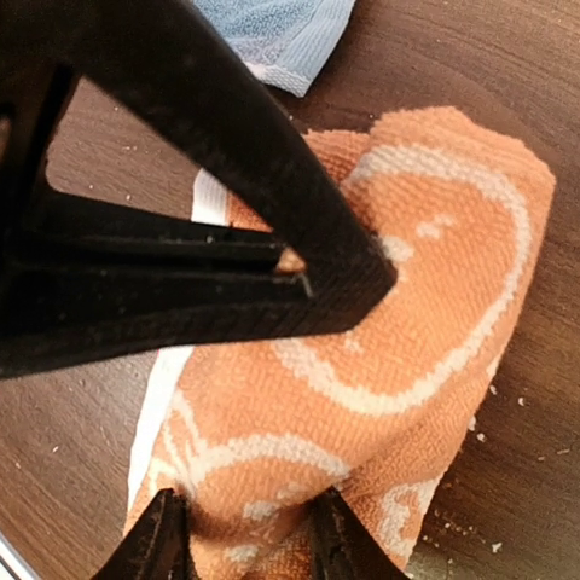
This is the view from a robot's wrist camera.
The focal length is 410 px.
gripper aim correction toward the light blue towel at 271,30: 10 mm to the right and 122 mm up
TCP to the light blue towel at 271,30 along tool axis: 98 mm
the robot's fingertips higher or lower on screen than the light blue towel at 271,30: lower
